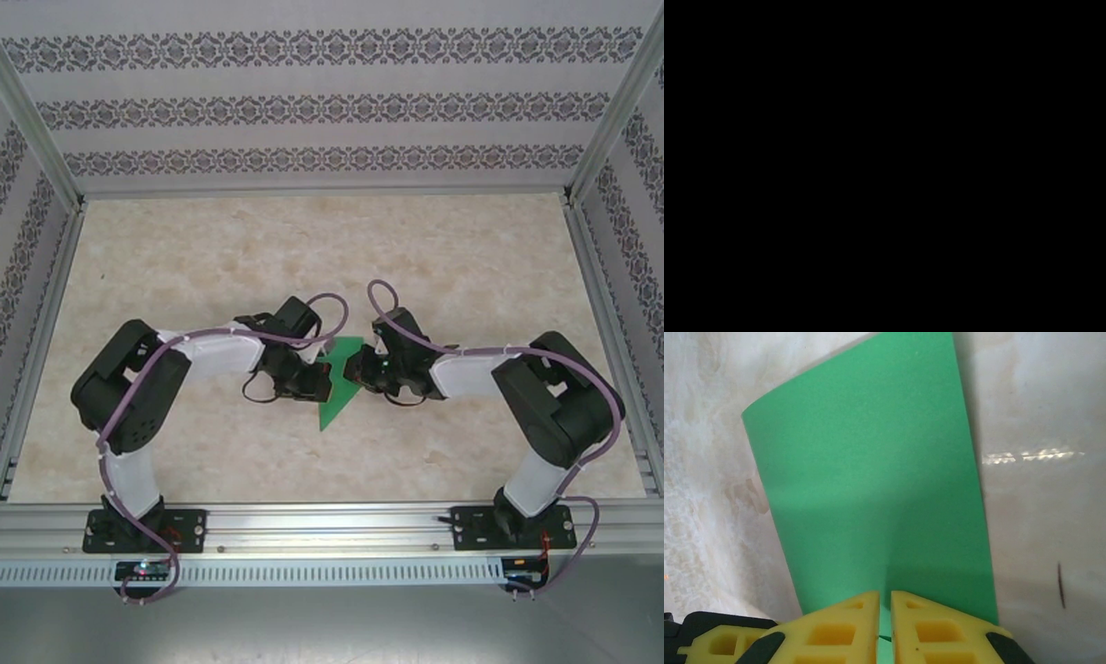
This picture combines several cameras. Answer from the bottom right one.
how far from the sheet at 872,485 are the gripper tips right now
My estimate: 4.1 centimeters.
